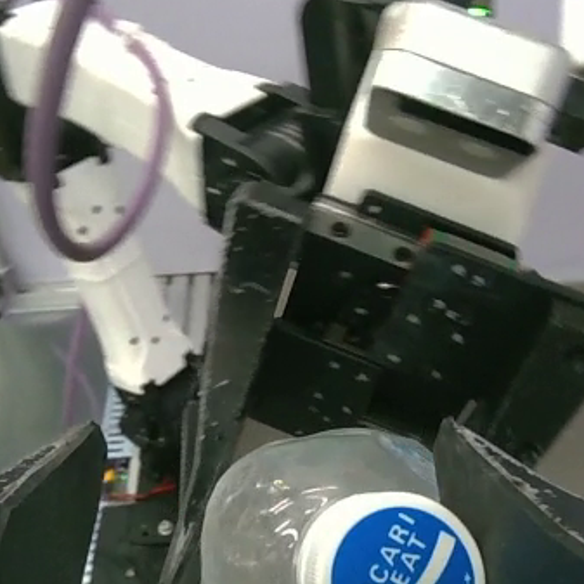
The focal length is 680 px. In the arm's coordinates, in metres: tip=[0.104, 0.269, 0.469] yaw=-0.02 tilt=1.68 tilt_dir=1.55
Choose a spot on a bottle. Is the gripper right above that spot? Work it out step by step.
Bottle: pixel (343, 579)
Going straight down, the gripper lands at: (272, 485)
Gap right in the image: about 0.013 m
Gap up in the image: about -0.039 m
Image right, in the arm's axes = (cos(yaw), sin(yaw)) = (cos(-0.02), sin(-0.02)) = (1.000, -0.020)
Image up, in the arm's axes = (-sin(yaw), cos(yaw)) = (0.020, 1.000)
Move = gap right * image right + gap up * image up = 0.013 * (1.000, -0.020) + (-0.039) * (0.020, 1.000) = (0.012, -0.039) m
Goal = tip + move = (0.104, 0.269) + (0.012, -0.039) = (0.116, 0.230) m
Distance to move = sqrt(0.012^2 + (-0.039)^2) = 0.041 m
Lined up (within 0.02 m)? 0.041 >= 0.02, so no
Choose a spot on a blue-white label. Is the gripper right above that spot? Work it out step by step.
Blue-white label: pixel (404, 583)
Going straight down, the gripper lands at: (272, 485)
Gap right in the image: about 0.023 m
Gap up in the image: about -0.039 m
Image right, in the arm's axes = (cos(yaw), sin(yaw)) = (cos(-0.02), sin(-0.02)) = (1.000, -0.020)
Image up, in the arm's axes = (-sin(yaw), cos(yaw)) = (0.020, 1.000)
Move = gap right * image right + gap up * image up = 0.023 * (1.000, -0.020) + (-0.039) * (0.020, 1.000) = (0.022, -0.039) m
Goal = tip + move = (0.104, 0.269) + (0.022, -0.039) = (0.126, 0.230) m
Distance to move = sqrt(0.022^2 + (-0.039)^2) = 0.045 m
Lined up (within 0.02 m)? 0.045 >= 0.02, so no
